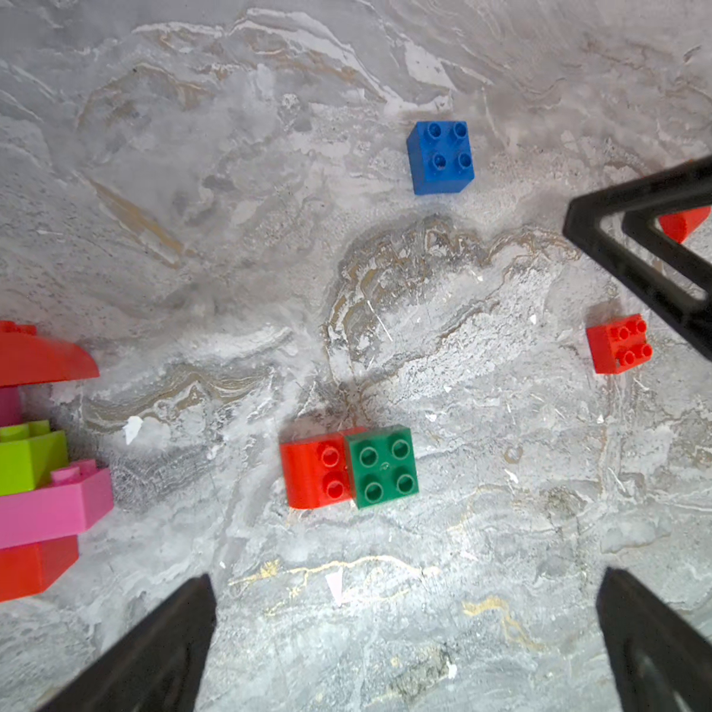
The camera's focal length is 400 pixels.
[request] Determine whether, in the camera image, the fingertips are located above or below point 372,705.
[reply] above
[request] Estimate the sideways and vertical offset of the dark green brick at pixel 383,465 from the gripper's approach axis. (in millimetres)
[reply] left by 11 mm, down by 41 mm
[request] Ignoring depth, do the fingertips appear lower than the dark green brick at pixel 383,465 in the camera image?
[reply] yep
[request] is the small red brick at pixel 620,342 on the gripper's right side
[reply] yep
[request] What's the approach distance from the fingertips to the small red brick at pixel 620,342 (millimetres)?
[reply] 182 mm
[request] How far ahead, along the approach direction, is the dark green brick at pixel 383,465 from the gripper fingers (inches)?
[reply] 3.6 in
